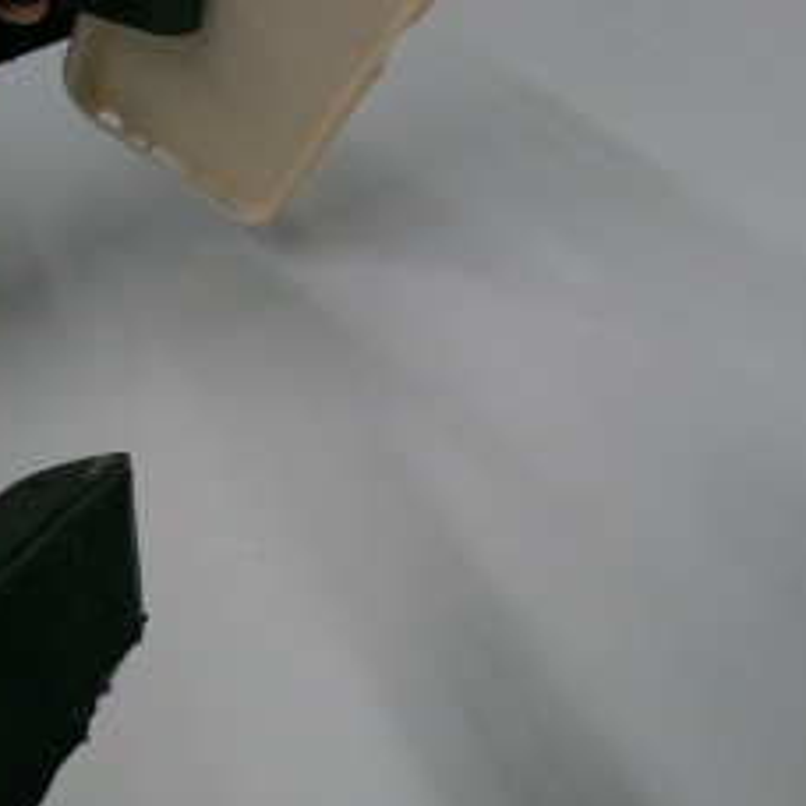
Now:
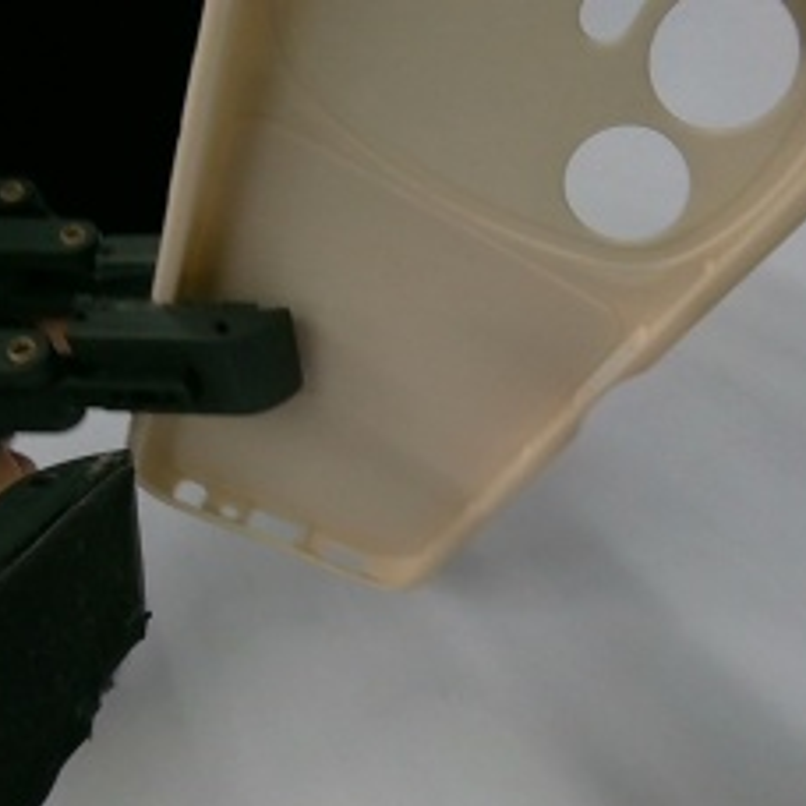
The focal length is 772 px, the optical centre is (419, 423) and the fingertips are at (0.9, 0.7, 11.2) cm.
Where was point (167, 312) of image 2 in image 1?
out of view
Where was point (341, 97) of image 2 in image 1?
out of view
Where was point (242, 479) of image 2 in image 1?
[148, 115]
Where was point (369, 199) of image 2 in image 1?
out of view
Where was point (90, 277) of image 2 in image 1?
out of view
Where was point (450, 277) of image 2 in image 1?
out of view
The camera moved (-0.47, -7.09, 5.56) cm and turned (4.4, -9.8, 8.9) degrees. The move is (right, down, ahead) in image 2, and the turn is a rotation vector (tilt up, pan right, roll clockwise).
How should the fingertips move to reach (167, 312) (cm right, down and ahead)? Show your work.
In image 1: out of view, so can't triangulate
Estimated depth: about 13.8 cm
Right of the camera = (x - centre x) * depth / focal length = (167 - 419) * 13.8 / 772 = -4.5 cm
Down from the camera = (y - centre y) * depth / focal length = (312 - 423) * 13.8 / 772 = -2.0 cm
From the fingertips = (right, down, depth) - fingertips = (-4.5, -2.0, 13.8) - (0.9, 0.7, 11.2) = (-5.4, -2.7, 2.6) cm
Would closing now pinch that exact spot? no
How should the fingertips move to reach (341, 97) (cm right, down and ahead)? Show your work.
In image 1: out of view, so can't triangulate
Estimated depth: about 11.2 cm
Right of the camera = (x - centre x) * depth / focal length = (341 - 419) * 11.2 / 772 = -1.1 cm
Down from the camera = (y - centre y) * depth / focal length = (97 - 423) * 11.2 / 772 = -4.7 cm
From the fingertips = (right, down, depth) - fingertips = (-1.1, -4.7, 11.2) - (0.9, 0.7, 11.2) = (-2.0, -5.4, 0.0) cm
Would closing now pinch that exact spot? no
